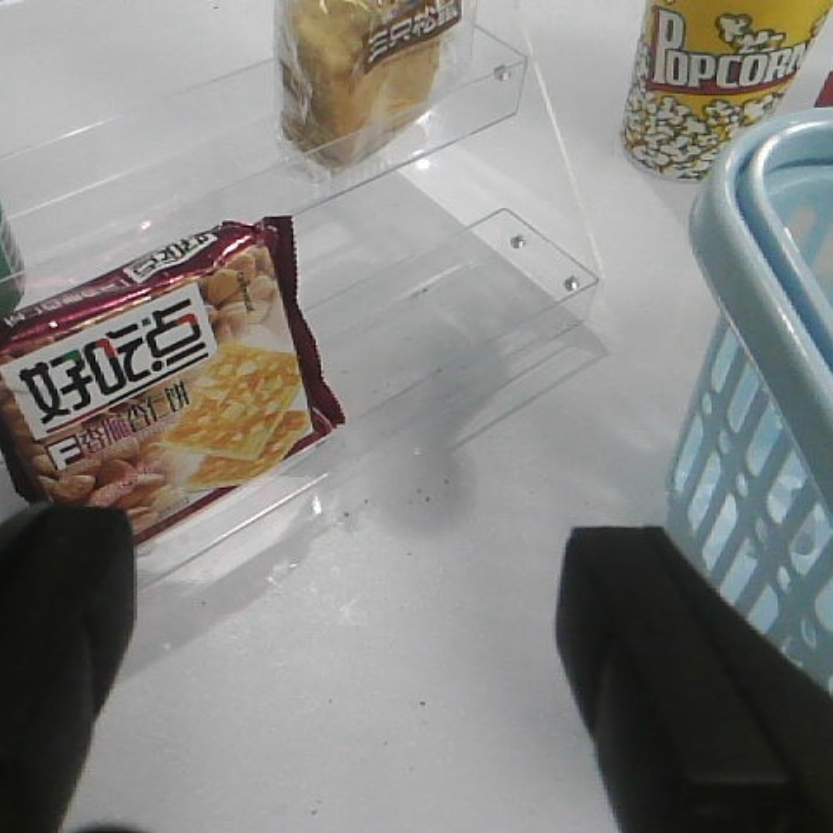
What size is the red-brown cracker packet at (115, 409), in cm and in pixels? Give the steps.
True size ≈ 13.6 cm
Opposite edges: (5, 458), (305, 326)
Apparent size = √((305 - 5)² + (458 - 326)²) = 328 px
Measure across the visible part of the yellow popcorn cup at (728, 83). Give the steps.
True size ≈ 8.9 cm
Opposite edges: (635, 64), (781, 95)
Apparent size = √((781 - 635)² + (95 - 64)²) = 149 px
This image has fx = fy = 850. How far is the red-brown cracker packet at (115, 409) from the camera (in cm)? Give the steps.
Depth = focal length · true size / apparent size = 850 · 13.6 / 328 = 35.2 cm
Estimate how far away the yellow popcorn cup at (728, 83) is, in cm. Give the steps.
Depth = focal length · true size / apparent size = 850 · 8.9 / 149 = 50.8 cm
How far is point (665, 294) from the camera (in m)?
0.51
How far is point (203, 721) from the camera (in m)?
0.35
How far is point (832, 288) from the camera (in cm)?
34.8
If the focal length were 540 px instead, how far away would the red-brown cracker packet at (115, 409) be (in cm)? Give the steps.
Depth = focal length · true size / apparent size = 540 · 13.6 / 328 = 22.4 cm
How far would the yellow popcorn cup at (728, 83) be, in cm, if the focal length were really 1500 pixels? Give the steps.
Depth = focal length · true size / apparent size = 1500 · 8.9 / 149 = 89.6 cm
